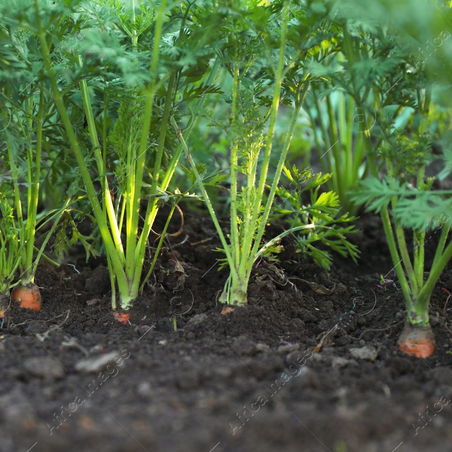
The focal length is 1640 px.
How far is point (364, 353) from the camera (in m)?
1.47
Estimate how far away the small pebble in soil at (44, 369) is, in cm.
141.0
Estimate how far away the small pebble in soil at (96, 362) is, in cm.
141.8
